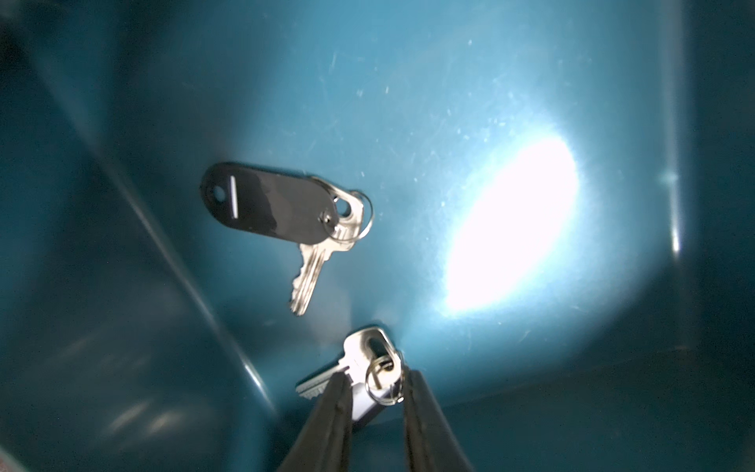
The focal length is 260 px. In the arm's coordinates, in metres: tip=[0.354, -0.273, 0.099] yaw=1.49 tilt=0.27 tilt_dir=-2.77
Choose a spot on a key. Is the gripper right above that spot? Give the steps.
Key: at (360, 354)
Going straight down, the gripper lands at: (380, 357)
Gap right in the picture ≈ -0.008 m
Gap up in the picture ≈ 0.000 m
Picture right, in the arm's axes = (cos(yaw), sin(yaw)) = (cos(1.49), sin(1.49)) = (0.081, 0.997)
Picture up, in the arm's axes = (-sin(yaw), cos(yaw)) = (-0.997, 0.081)
Move = gap right × picture right + gap up × picture up = -0.008 × (0.081, 0.997) + 0.000 × (-0.997, 0.081) = (-0.001, -0.008) m
Target = tip + move = (0.354, -0.273) + (-0.001, -0.008) = (0.353, -0.281) m
Length of the move = √((-0.001)² + (-0.008)²) = 0.008 m
Lined up (within 0.02 m)? 0.008 < 0.02, so yes
